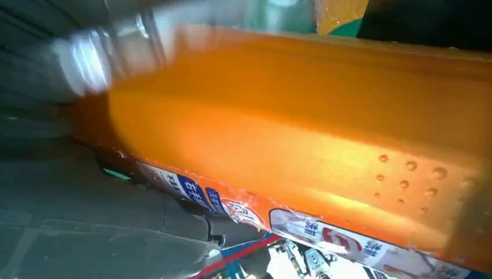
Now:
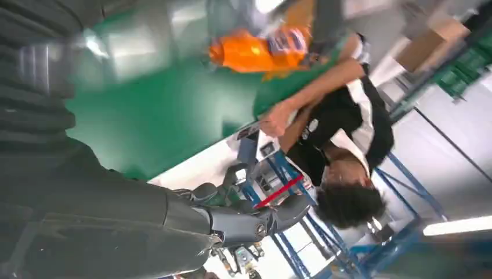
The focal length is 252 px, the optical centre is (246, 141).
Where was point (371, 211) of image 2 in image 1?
out of view
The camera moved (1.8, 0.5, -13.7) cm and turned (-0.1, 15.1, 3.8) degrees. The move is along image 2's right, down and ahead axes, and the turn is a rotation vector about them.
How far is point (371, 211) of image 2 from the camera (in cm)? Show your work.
Same point in image 1: out of view, so can't triangulate
Depth ≈ 86.0 cm
